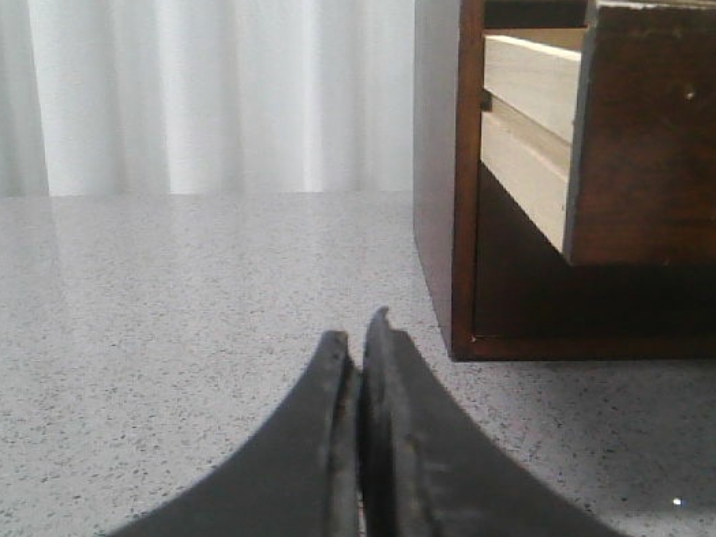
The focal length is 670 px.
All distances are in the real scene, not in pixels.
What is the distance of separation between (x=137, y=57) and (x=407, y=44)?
30.2 cm

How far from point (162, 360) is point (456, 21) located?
248 mm

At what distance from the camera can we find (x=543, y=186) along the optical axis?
0.232 metres

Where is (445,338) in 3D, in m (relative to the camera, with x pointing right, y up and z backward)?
(0.052, -0.042, -0.401)

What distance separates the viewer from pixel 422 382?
101 millimetres

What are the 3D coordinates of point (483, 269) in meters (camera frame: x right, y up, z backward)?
(0.068, 0.000, -0.362)

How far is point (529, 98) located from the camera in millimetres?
246

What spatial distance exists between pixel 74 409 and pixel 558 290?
25.8 cm

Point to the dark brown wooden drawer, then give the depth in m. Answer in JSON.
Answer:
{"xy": [681, 134], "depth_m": 0.189}

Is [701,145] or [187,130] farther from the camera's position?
[187,130]

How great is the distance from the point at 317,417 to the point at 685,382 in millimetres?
321

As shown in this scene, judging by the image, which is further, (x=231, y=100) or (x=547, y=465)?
(x=231, y=100)

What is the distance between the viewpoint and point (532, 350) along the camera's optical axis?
1.238ft

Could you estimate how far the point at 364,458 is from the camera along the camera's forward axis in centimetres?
10.8

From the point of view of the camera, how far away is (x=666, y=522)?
0.852ft

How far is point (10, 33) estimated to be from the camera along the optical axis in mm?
731

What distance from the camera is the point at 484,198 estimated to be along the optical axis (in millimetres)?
349

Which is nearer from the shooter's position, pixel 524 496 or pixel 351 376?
pixel 524 496
